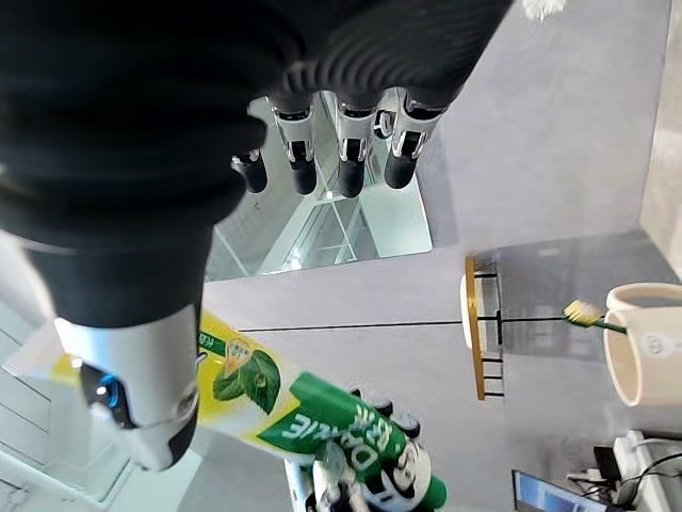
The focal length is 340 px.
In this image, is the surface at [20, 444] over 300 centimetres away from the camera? No.
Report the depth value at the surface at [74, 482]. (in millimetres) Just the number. 1426
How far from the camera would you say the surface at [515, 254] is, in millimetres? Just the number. 615
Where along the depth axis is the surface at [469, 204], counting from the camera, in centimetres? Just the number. 58.3
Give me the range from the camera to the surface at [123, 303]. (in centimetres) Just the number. 6.9
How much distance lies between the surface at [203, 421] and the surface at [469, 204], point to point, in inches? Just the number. 20.9
